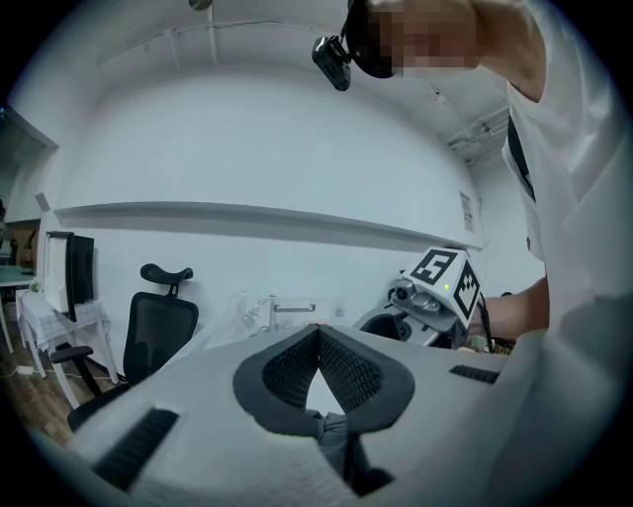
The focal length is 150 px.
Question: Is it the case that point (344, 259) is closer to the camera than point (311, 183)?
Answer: no

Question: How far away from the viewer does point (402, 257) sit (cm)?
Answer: about 126.3 cm

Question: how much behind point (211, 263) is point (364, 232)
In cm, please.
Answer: about 33.2 cm

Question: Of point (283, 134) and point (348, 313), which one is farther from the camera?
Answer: point (348, 313)

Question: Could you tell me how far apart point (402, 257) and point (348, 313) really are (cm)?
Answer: about 70.3 cm

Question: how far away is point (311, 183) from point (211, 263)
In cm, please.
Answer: about 80.4 cm

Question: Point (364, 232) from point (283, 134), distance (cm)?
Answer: about 93.4 cm

